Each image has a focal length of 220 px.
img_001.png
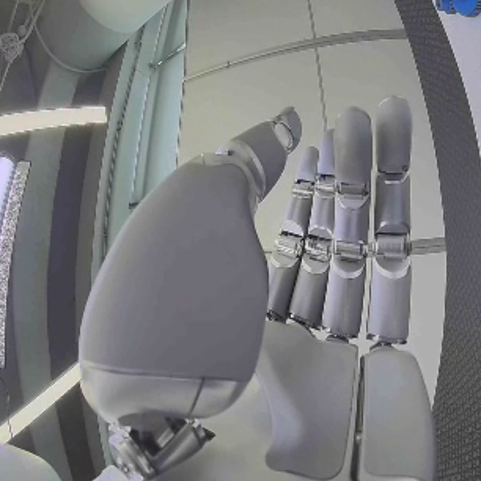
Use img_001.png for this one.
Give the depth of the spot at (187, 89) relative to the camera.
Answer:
129 cm
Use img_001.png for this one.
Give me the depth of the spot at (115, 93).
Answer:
149 cm
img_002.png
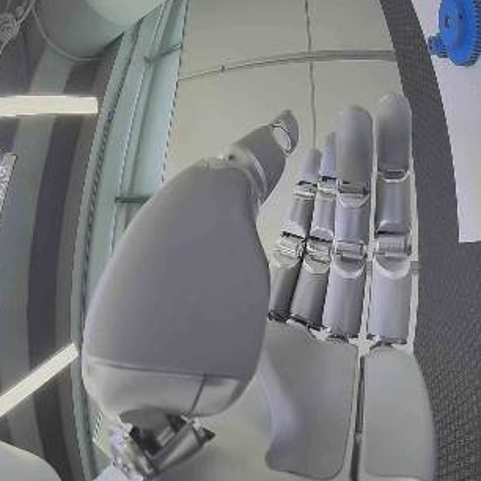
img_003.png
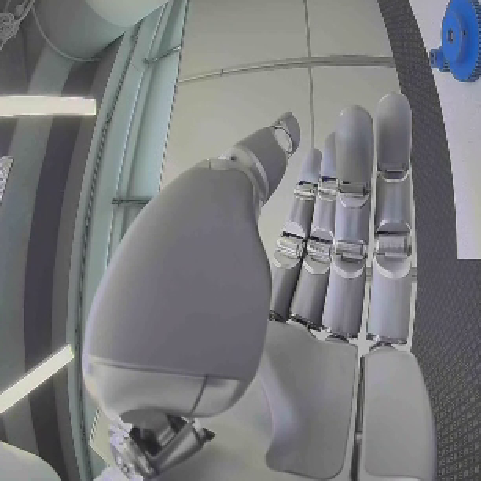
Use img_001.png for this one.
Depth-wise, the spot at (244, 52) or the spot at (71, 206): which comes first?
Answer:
the spot at (244, 52)
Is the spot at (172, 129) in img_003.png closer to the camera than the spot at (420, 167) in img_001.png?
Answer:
no
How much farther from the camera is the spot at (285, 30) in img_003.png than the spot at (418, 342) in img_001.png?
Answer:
21 cm
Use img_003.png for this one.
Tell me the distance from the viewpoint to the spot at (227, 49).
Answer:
116 cm
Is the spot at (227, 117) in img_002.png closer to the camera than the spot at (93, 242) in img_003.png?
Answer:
yes
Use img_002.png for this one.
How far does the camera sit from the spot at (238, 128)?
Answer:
112 cm
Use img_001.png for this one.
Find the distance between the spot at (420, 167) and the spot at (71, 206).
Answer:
255 cm
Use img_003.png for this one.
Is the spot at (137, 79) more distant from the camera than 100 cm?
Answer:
yes
